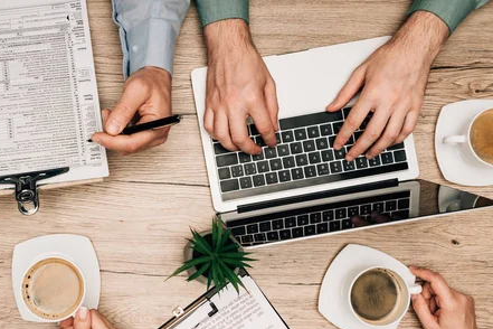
### how long the laptop keyboard at (x=301, y=157) is?
Approx. 9.5 inches

### What would the pen in hand at (x=150, y=125) measure tip to tip?
Approx. 4.7 inches

### Measure the straight-line distance from the coffee cup with saucer at (x=344, y=283) to the laptop keyboard at (x=301, y=157).
Approx. 7.0 inches

